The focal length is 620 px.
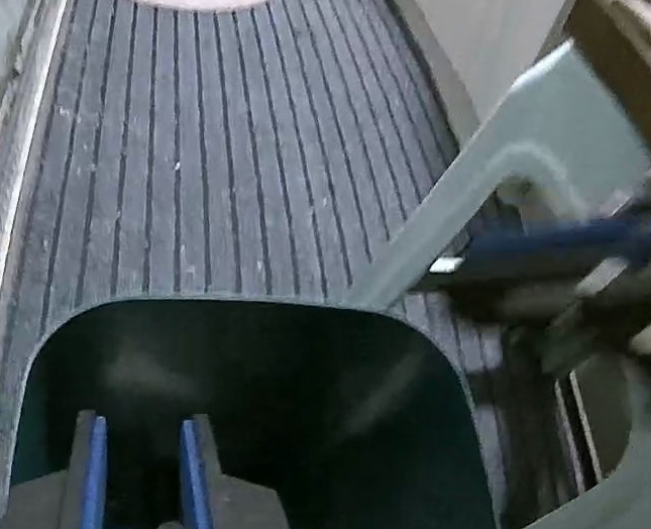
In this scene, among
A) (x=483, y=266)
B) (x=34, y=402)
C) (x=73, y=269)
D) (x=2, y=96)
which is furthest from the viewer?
(x=73, y=269)

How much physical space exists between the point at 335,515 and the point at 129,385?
0.196 meters

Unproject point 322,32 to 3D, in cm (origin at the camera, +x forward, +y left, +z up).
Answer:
(101.5, -1.1, 39.2)

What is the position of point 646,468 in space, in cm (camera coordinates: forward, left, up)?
(22.5, -14.0, -8.0)

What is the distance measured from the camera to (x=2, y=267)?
1.714 ft

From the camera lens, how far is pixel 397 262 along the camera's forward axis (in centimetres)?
42.9

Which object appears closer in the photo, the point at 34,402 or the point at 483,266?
the point at 483,266

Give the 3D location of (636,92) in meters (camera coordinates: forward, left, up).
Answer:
(0.242, -0.142, 0.072)

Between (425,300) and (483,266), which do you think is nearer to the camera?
(483,266)

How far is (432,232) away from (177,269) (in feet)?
1.115

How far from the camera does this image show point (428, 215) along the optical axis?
1.318ft

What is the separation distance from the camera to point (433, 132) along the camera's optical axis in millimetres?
933

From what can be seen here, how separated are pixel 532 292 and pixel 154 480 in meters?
0.390

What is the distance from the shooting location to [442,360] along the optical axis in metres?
0.325

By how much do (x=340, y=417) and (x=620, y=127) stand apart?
0.807 ft

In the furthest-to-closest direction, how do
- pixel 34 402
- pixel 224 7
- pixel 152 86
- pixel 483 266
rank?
pixel 224 7
pixel 152 86
pixel 34 402
pixel 483 266

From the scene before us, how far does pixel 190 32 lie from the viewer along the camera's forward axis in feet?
2.983

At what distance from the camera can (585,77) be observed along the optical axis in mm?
276

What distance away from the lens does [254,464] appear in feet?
1.490

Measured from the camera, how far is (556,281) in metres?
0.145

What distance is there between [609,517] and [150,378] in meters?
0.251

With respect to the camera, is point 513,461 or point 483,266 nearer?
point 483,266

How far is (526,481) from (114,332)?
0.520m
